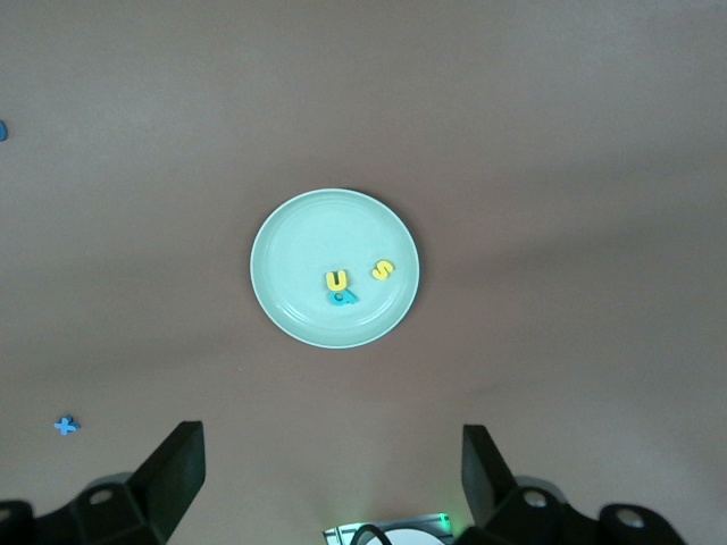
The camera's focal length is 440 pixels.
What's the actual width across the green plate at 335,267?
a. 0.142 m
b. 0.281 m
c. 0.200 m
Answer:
c
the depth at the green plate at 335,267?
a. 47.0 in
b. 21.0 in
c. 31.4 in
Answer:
b
